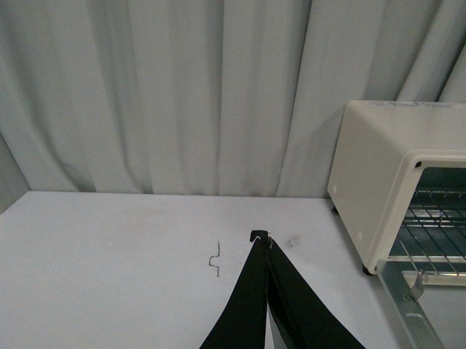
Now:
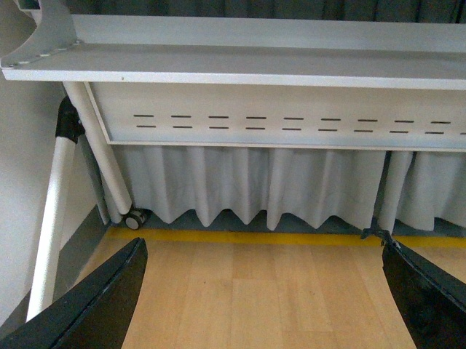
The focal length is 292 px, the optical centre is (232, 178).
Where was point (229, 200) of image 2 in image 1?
hidden
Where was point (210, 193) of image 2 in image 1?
hidden
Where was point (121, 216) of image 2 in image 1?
hidden
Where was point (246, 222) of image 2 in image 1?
hidden
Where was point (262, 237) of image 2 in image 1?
hidden
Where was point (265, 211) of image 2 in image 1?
hidden
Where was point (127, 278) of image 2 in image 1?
on the gripper
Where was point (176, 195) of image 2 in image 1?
hidden
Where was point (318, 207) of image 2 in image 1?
hidden
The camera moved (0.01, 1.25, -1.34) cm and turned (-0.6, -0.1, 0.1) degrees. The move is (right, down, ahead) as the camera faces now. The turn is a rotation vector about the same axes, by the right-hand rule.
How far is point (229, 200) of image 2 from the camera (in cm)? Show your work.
Match in image 1: hidden, so can't triangulate
Depth ~ 89.7 cm
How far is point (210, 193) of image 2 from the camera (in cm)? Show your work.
Match in image 1: hidden, so can't triangulate
Depth ~ 85.9 cm
